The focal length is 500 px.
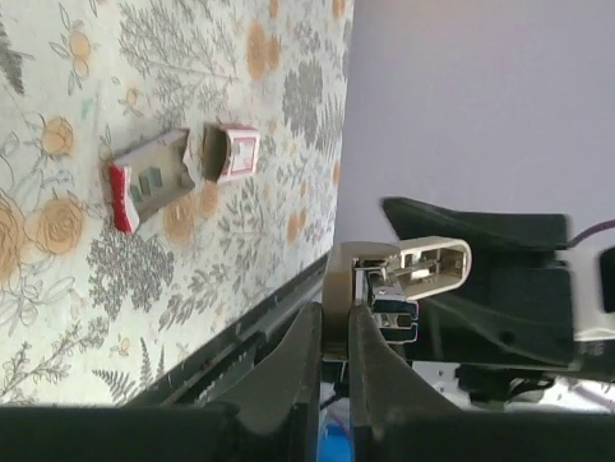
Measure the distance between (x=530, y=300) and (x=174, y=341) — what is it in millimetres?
236

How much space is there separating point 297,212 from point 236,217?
181mm

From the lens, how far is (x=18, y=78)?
0.674 ft

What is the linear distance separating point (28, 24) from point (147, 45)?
0.265 ft

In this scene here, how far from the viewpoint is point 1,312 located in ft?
0.69

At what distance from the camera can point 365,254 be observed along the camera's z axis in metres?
0.17

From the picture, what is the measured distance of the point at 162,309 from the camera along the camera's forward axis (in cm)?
33.0

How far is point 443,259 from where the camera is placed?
189mm

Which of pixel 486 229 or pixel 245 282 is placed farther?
pixel 245 282

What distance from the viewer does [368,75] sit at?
827mm

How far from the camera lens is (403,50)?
2.654 feet

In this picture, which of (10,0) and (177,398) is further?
(177,398)

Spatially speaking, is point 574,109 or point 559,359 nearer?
point 559,359

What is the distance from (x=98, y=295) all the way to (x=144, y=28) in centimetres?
14.5

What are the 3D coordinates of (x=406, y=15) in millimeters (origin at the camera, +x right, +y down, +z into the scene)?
(160, -348, 802)

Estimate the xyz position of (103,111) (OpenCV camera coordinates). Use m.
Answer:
(-0.100, -0.059, 0.255)

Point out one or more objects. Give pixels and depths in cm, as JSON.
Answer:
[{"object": "stapler", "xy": [422, 271], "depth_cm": 18.7}, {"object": "opened box", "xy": [176, 172], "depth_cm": 31.9}]

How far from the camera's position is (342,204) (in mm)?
870
